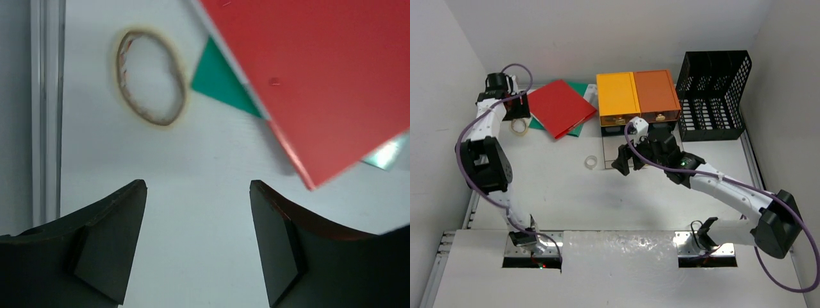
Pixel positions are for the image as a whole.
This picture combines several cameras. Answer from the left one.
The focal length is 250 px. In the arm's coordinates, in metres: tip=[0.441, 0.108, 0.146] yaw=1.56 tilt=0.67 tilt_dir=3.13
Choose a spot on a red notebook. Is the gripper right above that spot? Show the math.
Red notebook: at (320, 77)
Where the gripper would land: (201, 146)
Offset right in the image ≈ 0.113 m
Offset up in the image ≈ 0.071 m
Image right, in the arm's axes = (cos(yaw), sin(yaw)) = (cos(1.56), sin(1.56)) = (0.011, 1.000)
Image up, in the arm's axes = (-sin(yaw), cos(yaw)) = (-1.000, 0.011)
Move = offset right * image right + offset up * image up = 0.113 * (0.011, 1.000) + 0.071 * (-1.000, 0.011) = (-0.070, 0.114) m
Target = tip + move = (0.441, 0.108) + (-0.070, 0.114) = (0.371, 0.222) m
Distance to move = sqrt((-0.070)^2 + 0.114^2) = 0.134 m
Lined up (within 0.02 m)? 0.134 >= 0.02, so no
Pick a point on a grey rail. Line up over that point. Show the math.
Grey rail: at (45, 109)
Where the gripper would land: (201, 146)
Offset right in the image ≈ -0.173 m
Offset up in the image ≈ 0.043 m
Image right, in the arm's axes = (cos(yaw), sin(yaw)) = (cos(1.56), sin(1.56)) = (0.011, 1.000)
Image up, in the arm's axes = (-sin(yaw), cos(yaw)) = (-1.000, 0.011)
Move = offset right * image right + offset up * image up = -0.173 * (0.011, 1.000) + 0.043 * (-1.000, 0.011) = (-0.045, -0.173) m
Target = tip + move = (0.441, 0.108) + (-0.045, -0.173) = (0.396, -0.065) m
Distance to move = sqrt((-0.045)^2 + (-0.173)^2) = 0.179 m
Lined up before the move (within 0.02 m)? 0.179 >= 0.02, so no
